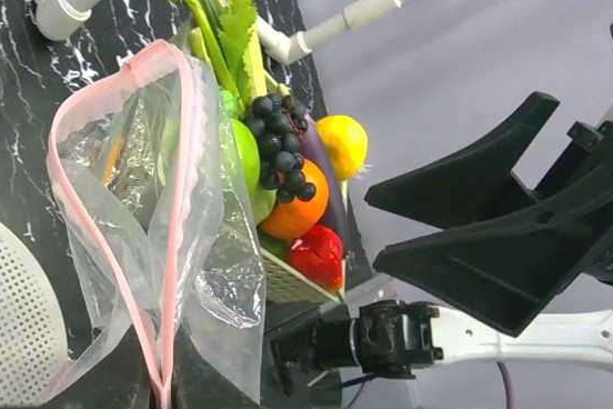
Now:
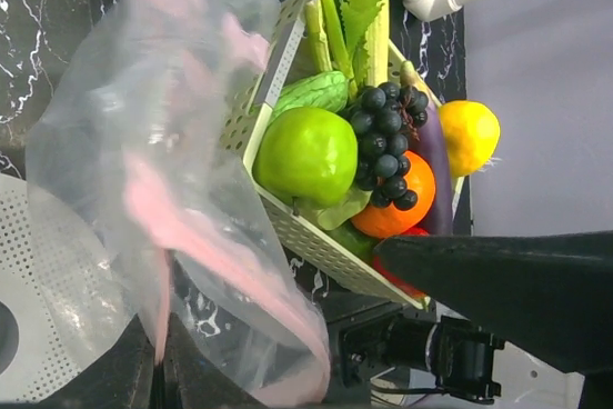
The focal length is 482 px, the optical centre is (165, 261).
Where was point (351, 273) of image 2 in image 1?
[274, 281]
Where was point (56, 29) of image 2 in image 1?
out of view
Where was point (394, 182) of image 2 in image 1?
[294, 176]
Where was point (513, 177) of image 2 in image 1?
hidden
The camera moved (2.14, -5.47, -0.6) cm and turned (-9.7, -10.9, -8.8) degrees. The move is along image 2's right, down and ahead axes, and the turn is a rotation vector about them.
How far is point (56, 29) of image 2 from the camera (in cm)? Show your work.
Match in image 1: out of view, so can't triangulate
Depth: about 36.2 cm
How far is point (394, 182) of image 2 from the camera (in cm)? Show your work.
Match in image 1: (294, 176)
Lens distortion: small
Without the rotation = (294, 176) rotated by (9.7, 10.9, 8.8) degrees = (427, 110)
Parallax in y = 110 - 182 = -72 px
Pixels from centre = 110 - 261 = -151 px
Depth = (focal length * move down - pixels from centre * move ahead) / parallax = (482 * (-5.47) - (-151) * (-0.6)) / (-72) = (-2636.54 - 90.6) / (-72) = -2727.14 / (-72) = 37.9 cm
